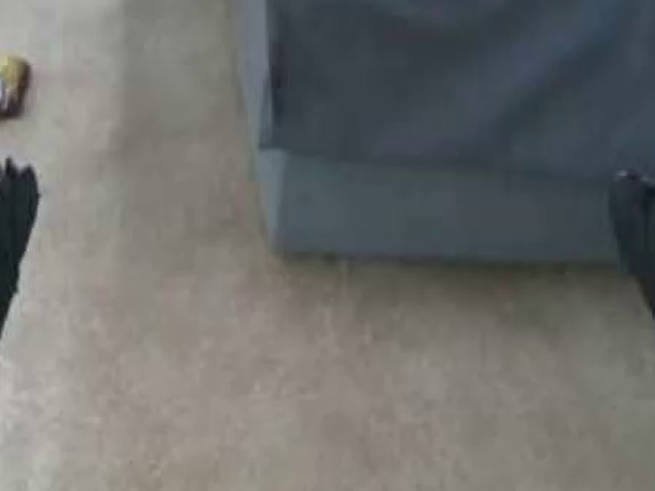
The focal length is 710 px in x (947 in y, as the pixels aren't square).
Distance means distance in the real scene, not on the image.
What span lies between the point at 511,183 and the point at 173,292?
0.950 feet

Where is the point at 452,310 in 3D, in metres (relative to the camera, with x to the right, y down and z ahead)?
(0.108, 0.041, 0.633)

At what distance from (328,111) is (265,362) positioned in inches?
6.28

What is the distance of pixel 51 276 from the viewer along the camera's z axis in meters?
0.56

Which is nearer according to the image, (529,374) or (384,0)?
(384,0)

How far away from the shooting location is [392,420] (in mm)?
547

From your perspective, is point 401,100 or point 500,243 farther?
point 500,243

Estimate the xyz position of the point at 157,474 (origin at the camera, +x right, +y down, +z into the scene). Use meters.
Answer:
(-0.115, 0.115, 0.476)

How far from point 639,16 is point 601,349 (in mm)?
234

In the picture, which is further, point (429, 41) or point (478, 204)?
point (478, 204)

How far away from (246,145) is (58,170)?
0.19m

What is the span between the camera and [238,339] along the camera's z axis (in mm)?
561

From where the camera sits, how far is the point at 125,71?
29.76 inches

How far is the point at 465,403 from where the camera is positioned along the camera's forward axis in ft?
1.88

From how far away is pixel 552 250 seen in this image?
0.66m

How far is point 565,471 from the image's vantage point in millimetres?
552

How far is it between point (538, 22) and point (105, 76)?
45.9 centimetres

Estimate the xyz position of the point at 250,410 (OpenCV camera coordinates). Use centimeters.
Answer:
(-5.8, 9.0, 52.3)

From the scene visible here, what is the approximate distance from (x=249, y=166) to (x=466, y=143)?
0.25m

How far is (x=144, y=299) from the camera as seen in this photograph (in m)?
0.56

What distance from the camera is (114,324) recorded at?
1.784 feet
